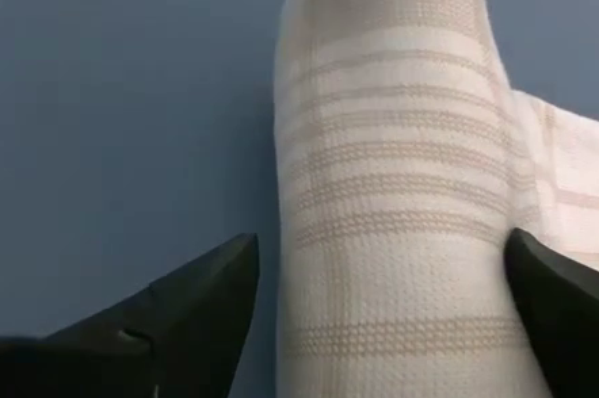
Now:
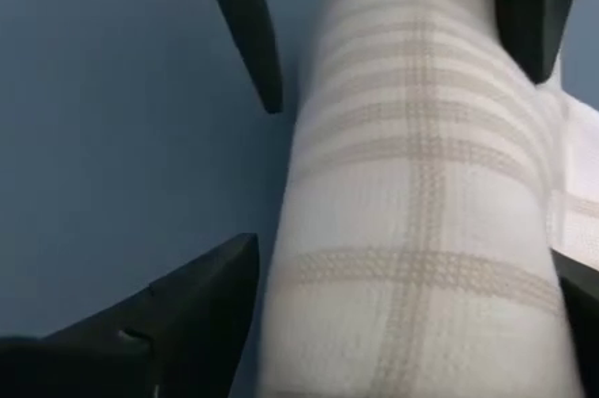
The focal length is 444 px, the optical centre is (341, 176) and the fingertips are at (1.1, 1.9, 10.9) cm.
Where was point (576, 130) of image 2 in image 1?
[560, 133]
